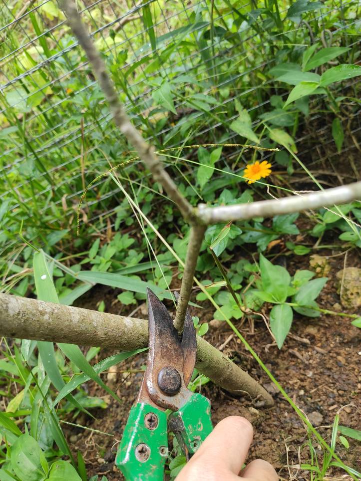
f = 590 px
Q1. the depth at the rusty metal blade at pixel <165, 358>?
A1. 0.365 meters

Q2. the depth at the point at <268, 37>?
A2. 0.572 meters

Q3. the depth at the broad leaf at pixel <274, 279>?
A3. 0.497 meters

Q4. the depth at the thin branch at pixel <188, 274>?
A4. 0.286 meters

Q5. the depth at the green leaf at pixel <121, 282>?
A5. 0.518 meters

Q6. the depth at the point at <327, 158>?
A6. 0.616 meters

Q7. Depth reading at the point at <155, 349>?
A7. 0.361 meters

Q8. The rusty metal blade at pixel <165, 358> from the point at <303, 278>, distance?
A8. 0.188 meters

